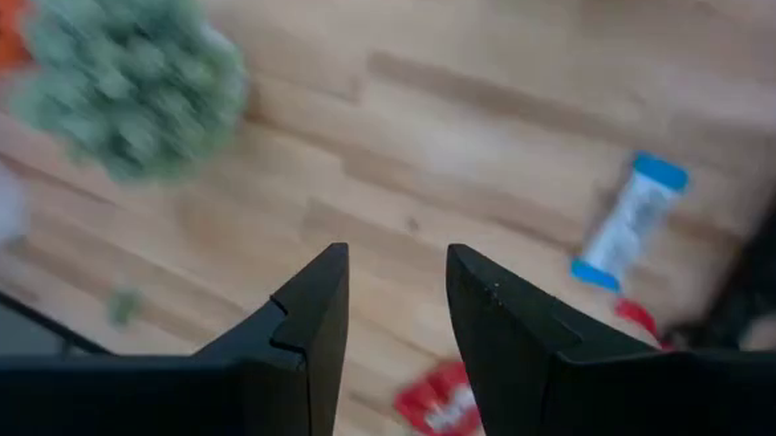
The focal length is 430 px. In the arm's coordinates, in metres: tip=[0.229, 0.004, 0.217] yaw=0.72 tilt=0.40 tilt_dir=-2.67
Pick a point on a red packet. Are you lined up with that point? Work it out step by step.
Red packet: pixel (437, 403)
Going straight down, the gripper lands at: (502, 146)
Error right in the image ~ -0.036 m
Error up in the image ~ -0.226 m
Image right, in the arm's axes = (cos(yaw), sin(yaw)) = (cos(0.72), sin(0.72)) = (0.752, 0.659)
Image up, in the arm's axes = (-sin(yaw), cos(yaw)) = (-0.659, 0.752)
Move = error right * image right + error up * image up = -0.036 * (0.752, 0.659) + (-0.226) * (-0.659, 0.752) = (0.122, -0.194) m
New position = tip + move = (0.229, 0.004) + (0.122, -0.194) = (0.351, -0.190) m
Length of the move = sqrt(0.122**2 + (-0.194)**2) = 0.229 m
Lined up (within 0.02 m)? 0.229 >= 0.02, so no
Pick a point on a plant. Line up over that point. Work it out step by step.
Plant: pixel (135, 92)
Going straight down, the gripper lands at: (502, 146)
Error right in the image ~ -0.201 m
Error up in the image ~ 0.039 m
Image right, in the arm's axes = (cos(yaw), sin(yaw)) = (cos(0.72), sin(0.72)) = (0.752, 0.659)
Image up, in the arm's axes = (-sin(yaw), cos(yaw)) = (-0.659, 0.752)
Move = error right * image right + error up * image up = -0.201 * (0.752, 0.659) + 0.039 * (-0.659, 0.752) = (-0.177, -0.103) m
New position = tip + move = (0.229, 0.004) + (-0.177, -0.103) = (0.052, -0.099) m
Length of the move = sqrt((-0.177)**2 + (-0.103)**2) = 0.205 m
Already lined up (within 0.02 m)? 0.205 >= 0.02, so no
